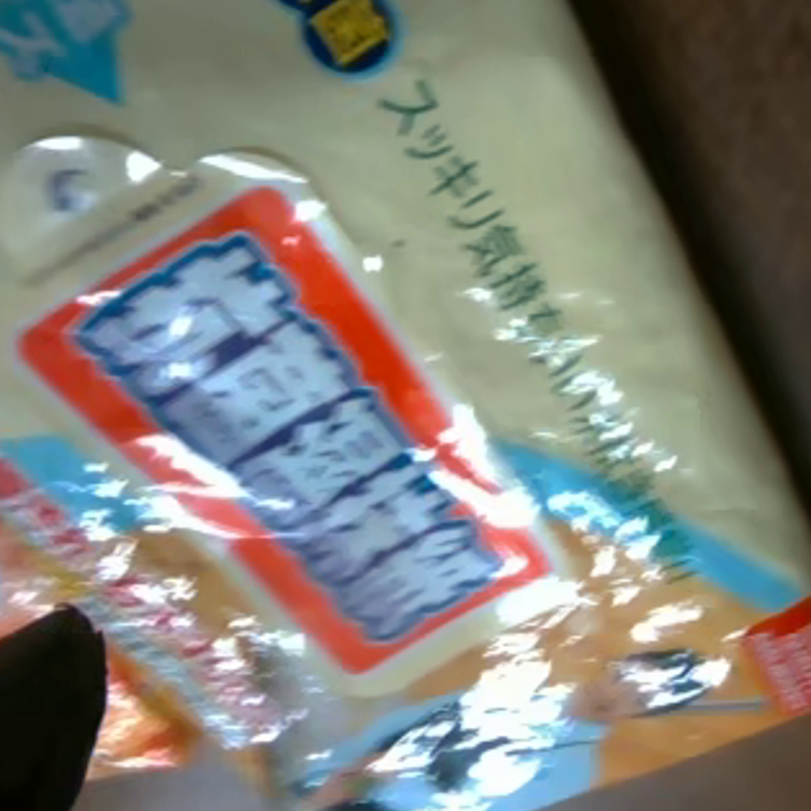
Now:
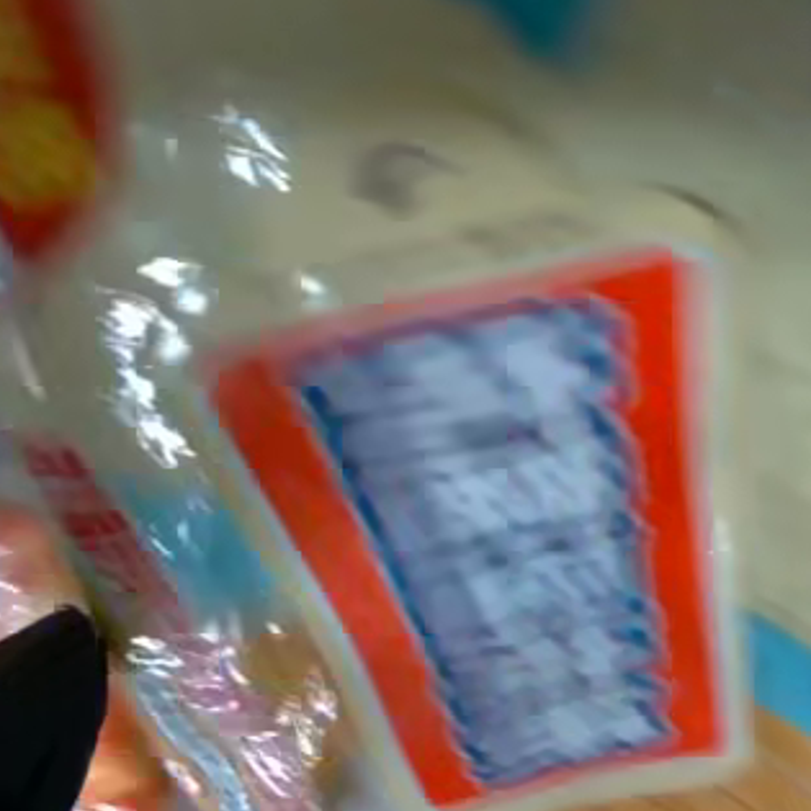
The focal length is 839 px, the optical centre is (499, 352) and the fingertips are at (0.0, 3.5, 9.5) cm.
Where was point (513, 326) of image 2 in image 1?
[202, 267]
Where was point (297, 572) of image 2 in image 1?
[162, 500]
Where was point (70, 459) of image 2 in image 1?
out of view
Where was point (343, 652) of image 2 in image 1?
[227, 562]
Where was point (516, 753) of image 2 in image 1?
[398, 613]
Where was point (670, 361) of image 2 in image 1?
[319, 262]
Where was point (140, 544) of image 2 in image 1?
[42, 487]
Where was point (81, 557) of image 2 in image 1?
[13, 519]
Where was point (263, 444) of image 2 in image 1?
[88, 400]
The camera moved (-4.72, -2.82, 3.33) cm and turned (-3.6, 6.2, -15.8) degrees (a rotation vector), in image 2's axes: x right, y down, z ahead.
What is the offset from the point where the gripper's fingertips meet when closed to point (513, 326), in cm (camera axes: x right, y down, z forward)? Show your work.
Same point in image 1: (202, 267)
Lens distortion: small
Without the rotation = (202, 267) rotated by (3.6, -6.2, 15.8) degrees = (137, 114)
Parallax in x = 137 − 513 = -376 px
Pixels from centre = 137 − 499 = -362 px
Depth = (focal length × move right − pixels from centre × move ahead) / parallax = (839 × (-4.72) − (-362) × 3.33) / (-376) = (-3960.08 − (-1205.46)) / (-376) = -2754.62 / (-376) = 7.3 cm
Right of the camera = (x − centre x) × depth / focal length = (513 − 499) × 7.3 / 839 = 0.1 cm
Down from the camera = (y − centre y) × depth / focal length = (326 − 352) × 7.3 / 839 = -0.2 cm
Offset = (right, down, depth) − fingertips = (0.1, -0.2, 7.3) − (0.0, 3.5, 9.5) = (0.1, -3.7, -2.2) cm
Would the fingertips close on that exact spot? no
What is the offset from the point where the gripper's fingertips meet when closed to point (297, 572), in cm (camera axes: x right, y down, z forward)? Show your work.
Same point in image 1: (162, 500)
Lens distortion: small
Without the rotation = (162, 500) rotated by (3.6, -6.2, 15.8) degrees = (32, 339)
Parallax in x = 32 − 297 = -265 px
Pixels from centre = 32 − 499 = -467 px
Depth = (focal length × move right − pixels from centre × move ahead) / parallax = (839 × (-4.72) − (-467) × 3.33) / (-265) = (-3960.08 − (-1555.11)) / (-265) = -2404.97 / (-265) = 9.1 cm
Right of the camera = (x − centre x) × depth / focal length = (297 − 499) × 9.1 / 839 = -2.2 cm
Down from the camera = (y − centre y) × depth / focal length = (572 − 352) × 9.1 / 839 = 2.4 cm
Offset = (right, down, depth) − fingertips = (-2.2, 2.4, 9.1) − (0.0, 3.5, 9.5) = (-2.2, -1.1, -0.4) cm
Would the fingertips close on that exact spot? maybe
